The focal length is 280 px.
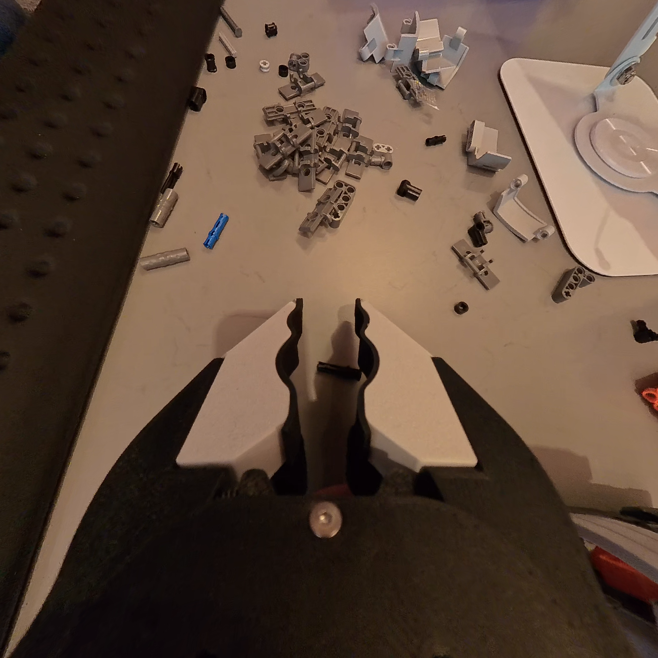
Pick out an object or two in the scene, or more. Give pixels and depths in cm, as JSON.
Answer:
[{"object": "tabletop", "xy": [356, 256], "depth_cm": 17.8}]

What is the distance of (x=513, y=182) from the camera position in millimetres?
190

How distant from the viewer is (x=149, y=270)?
15.6cm

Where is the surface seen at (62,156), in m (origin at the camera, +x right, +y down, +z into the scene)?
(-0.140, -0.090, 0.145)

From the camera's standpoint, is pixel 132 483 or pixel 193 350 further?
pixel 193 350

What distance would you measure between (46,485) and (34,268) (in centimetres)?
9.5

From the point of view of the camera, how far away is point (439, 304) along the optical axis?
17.6 centimetres

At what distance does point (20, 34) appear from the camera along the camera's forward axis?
6.47 inches

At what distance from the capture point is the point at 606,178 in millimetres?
222

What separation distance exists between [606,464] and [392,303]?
153mm

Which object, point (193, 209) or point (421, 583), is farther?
point (193, 209)

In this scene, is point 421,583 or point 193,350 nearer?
point 421,583

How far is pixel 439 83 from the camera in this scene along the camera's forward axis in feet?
0.77

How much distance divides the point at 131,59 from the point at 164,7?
57 millimetres

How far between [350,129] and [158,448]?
0.23 meters

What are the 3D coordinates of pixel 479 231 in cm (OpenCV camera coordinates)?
(10.2, -6.7, 18.8)

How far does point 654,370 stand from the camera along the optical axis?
18.3 cm

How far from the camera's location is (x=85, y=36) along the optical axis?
170 mm
